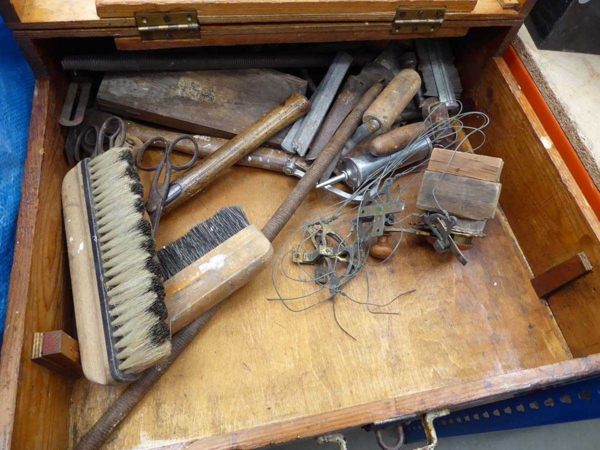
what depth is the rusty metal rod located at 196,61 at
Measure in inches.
30 inches
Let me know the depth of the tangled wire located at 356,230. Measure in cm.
75 centimeters
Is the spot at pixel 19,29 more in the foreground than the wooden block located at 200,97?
Yep
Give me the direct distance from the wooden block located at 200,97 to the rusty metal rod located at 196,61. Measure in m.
0.04 meters
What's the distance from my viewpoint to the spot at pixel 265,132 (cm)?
74 centimeters
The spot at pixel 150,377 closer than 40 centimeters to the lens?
Nope
